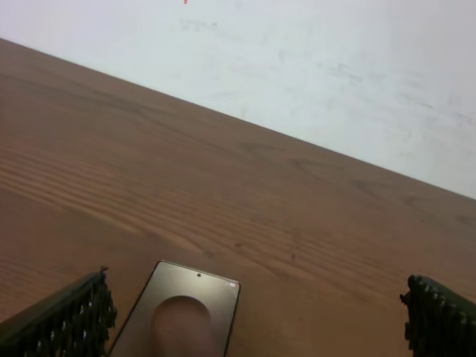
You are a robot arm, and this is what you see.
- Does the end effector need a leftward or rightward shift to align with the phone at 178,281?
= left
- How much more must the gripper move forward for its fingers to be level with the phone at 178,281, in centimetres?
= 13.4
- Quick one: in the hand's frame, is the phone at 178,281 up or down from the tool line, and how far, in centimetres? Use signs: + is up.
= -12.4
